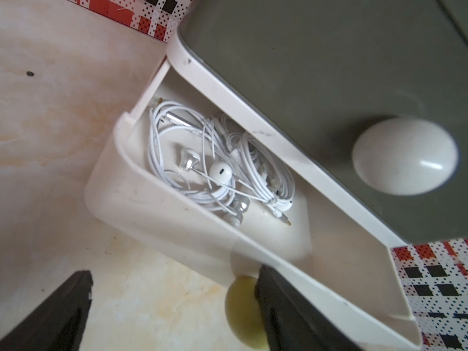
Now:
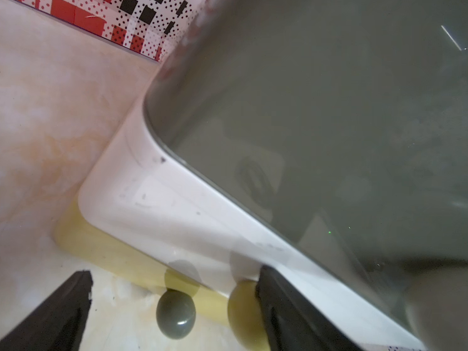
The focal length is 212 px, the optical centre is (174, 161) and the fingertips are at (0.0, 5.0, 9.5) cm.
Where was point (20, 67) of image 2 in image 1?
[70, 48]
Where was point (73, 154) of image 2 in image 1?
[112, 115]
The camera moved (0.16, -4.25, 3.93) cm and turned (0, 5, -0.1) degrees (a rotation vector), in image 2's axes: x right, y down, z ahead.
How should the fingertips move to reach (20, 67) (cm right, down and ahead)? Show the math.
Match in image 1: (70, 48)
Lens distortion: small
With the camera's turn undone = (70, 48) rotated by (0, -5, 0.1) degrees = (46, 42)
Disparity in x = 46 − 20 = 26 px
Pixels from centre = 46 − 174 = -128 px
Depth = (focal length × move right − pixels from centre × move ahead) ÷ disparity = (212 × 0.16 − (-128) × 3.93) ÷ 26 = (33.92 − (-503.04)) ÷ 26 = 536.96 ÷ 26 = 20.7 cm
Right of the camera ≈ -15.1 cm
Down from the camera ≈ -8.6 cm
Offset = (right, down, depth) − fingertips = (-15.1, -8.6, 20.7) − (0.0, 5.0, 9.5) = (-15.1, -13.6, 11.2) cm
Would closing now pinch that exact spot? no
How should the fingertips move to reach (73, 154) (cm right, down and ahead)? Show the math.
Match in image 1: (112, 115)
Lens distortion: small, but non-square pixels can throw off triangulation
Estimated depth ≈ 19.4 cm
Right of the camera = (x − centre x) × depth ÷ focal length = (73 − 174) × 19.4 ÷ 212 = -9.2 cm
Down from the camera = (y − centre y) × depth ÷ focal length = (154 − 161) × 19.4 ÷ 212 = -0.6 cm
Offset = (right, down, depth) − fingertips = (-9.2, -0.6, 19.4) − (0.0, 5.0, 9.5) = (-9.2, -5.6, 9.9) cm
Would closing now pinch that exact spot? no
